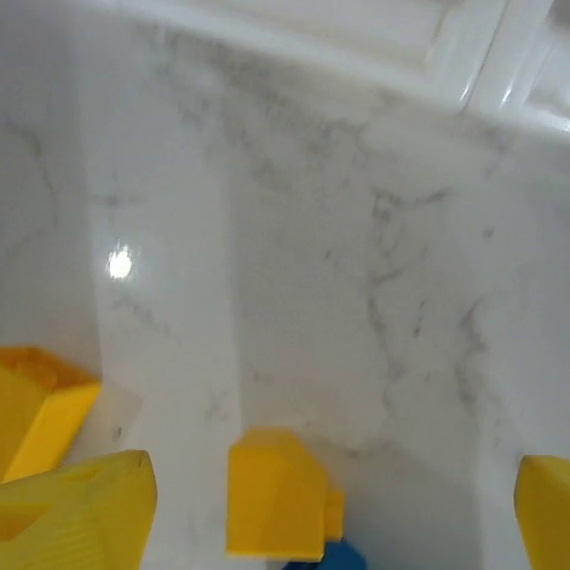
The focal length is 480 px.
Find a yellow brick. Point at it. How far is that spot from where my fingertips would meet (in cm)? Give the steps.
Where the fingertips would meet: at (335, 478), depth ≈ 9.3 cm
Yellow brick: at (275, 494), depth ≈ 14.0 cm
Forward = object depth - fingertip depth = 14.0 - 9.3 = 4.7 cm
Right of the fingertips ≈ -1.7 cm
Down from the fingertips ≈ 2.3 cm
Straight-line distance = √(forward² + right² + down²) = √(4.7² + (-1.7)² + 2.3²) = 5.5 cm
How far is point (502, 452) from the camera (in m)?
0.168
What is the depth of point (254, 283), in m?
0.177
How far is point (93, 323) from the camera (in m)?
0.179
